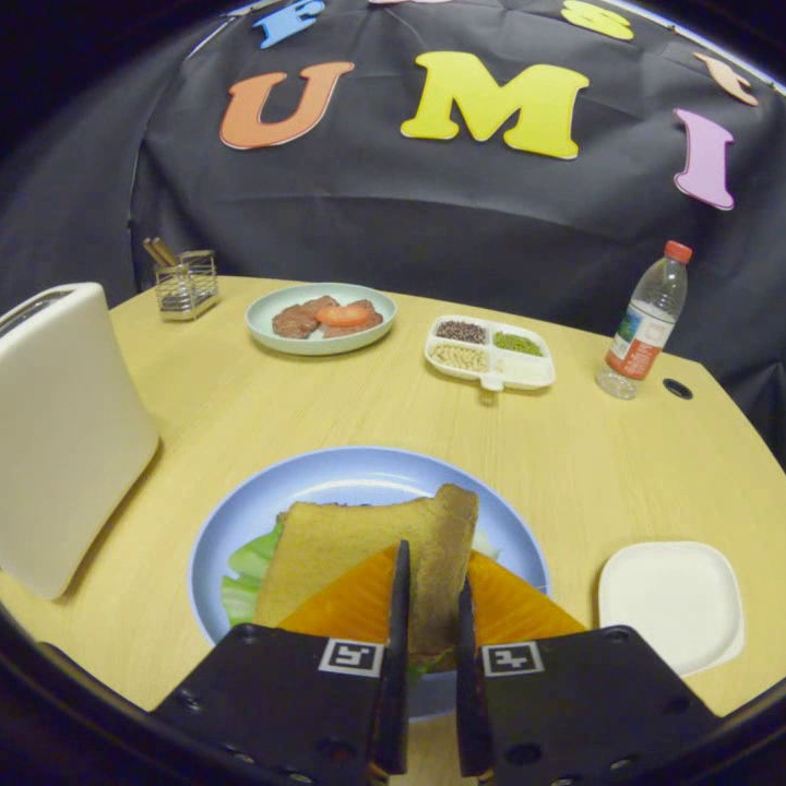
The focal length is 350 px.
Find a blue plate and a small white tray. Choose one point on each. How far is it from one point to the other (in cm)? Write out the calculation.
Blue plate: pixel (355, 476), depth ≈ 23.3 cm
Small white tray: pixel (525, 372), depth ≈ 41.5 cm
Offset in the image plane ≈ 18.7 cm
Depth offset = 41.5 − 23.3 = 18.2 cm
Straight-line distance = √(offset in the image plane² + depth offset²) = √(18.7² + 18.2²) = 26.1 cm
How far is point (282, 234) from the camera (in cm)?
60.5
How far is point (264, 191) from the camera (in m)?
0.538
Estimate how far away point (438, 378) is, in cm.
39.4
